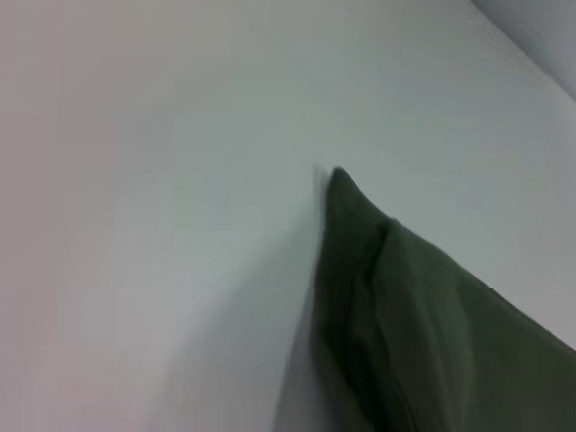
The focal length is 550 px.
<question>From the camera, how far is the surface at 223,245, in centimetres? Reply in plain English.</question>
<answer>Relative to the camera, the surface at 223,245 sits at a depth of 25.5 cm.</answer>
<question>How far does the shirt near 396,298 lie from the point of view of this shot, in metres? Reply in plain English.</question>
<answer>The range from the camera to the shirt near 396,298 is 0.303 m.</answer>
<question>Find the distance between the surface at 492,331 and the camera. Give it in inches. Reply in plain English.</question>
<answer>The surface at 492,331 appears at a camera distance of 14.0 in.</answer>
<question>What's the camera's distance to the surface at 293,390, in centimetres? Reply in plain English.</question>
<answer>Relative to the camera, the surface at 293,390 sits at a depth of 23.6 cm.</answer>
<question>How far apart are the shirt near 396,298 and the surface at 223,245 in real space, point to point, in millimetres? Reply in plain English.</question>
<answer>Straight-line distance, the shirt near 396,298 to the surface at 223,245: 107 mm.</answer>
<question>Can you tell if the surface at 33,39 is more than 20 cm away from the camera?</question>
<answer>yep</answer>
